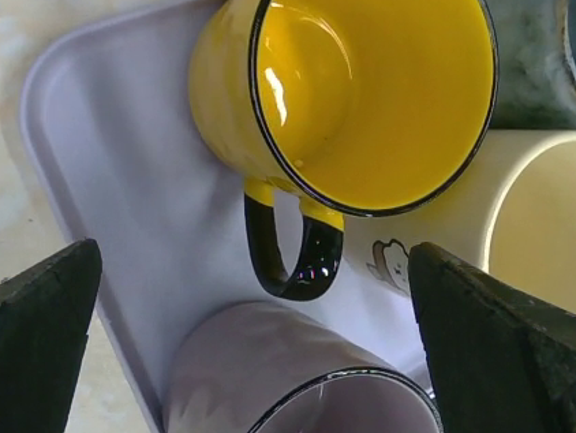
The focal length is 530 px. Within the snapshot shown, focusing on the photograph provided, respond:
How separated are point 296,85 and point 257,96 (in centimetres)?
9.4

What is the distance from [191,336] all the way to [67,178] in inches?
3.38

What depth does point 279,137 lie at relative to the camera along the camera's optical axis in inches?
9.21

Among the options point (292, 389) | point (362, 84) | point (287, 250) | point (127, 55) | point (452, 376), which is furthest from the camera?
point (287, 250)

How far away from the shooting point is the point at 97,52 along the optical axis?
0.201 metres

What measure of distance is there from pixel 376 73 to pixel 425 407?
129 mm

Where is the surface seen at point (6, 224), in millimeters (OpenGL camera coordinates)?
(-110, -3, -200)

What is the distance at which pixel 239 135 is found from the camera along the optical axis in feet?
0.554

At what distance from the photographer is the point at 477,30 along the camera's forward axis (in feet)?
0.570

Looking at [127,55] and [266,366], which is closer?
[266,366]

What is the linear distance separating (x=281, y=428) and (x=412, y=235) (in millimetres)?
109

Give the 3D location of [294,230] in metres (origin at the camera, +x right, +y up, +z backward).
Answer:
(0.002, -0.006, -0.250)

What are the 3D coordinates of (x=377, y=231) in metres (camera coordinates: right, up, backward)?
(0.036, -0.006, -0.223)

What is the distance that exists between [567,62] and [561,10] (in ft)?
0.058

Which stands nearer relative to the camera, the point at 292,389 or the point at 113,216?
the point at 292,389

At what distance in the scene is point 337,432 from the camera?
0.235 m

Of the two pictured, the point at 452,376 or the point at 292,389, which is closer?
the point at 452,376

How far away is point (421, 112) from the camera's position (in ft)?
0.639

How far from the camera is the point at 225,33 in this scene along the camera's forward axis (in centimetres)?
16.4

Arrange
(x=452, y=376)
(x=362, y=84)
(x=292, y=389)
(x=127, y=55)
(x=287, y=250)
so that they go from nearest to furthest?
(x=452, y=376) < (x=292, y=389) < (x=127, y=55) < (x=362, y=84) < (x=287, y=250)

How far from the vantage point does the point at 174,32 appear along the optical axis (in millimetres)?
213

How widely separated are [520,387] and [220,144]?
0.139 meters

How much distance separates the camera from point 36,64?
193mm
